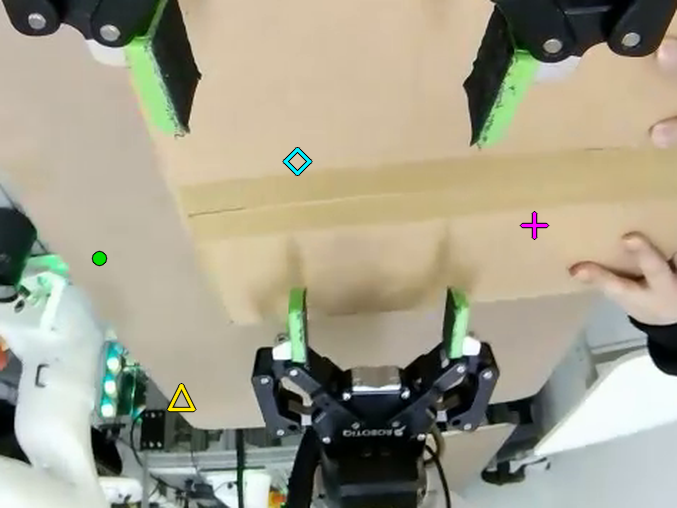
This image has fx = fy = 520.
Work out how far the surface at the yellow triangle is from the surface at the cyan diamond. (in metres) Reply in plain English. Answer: Estimated: 0.558 meters.
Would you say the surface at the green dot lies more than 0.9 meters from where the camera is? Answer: No
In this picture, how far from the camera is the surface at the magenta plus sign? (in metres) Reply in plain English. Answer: The surface at the magenta plus sign sits about 0.304 meters away.
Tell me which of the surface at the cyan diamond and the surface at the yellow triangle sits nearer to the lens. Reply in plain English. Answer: The surface at the cyan diamond is closer to the camera.
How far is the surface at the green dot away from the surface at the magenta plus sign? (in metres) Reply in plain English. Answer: It comes to 0.371 meters.
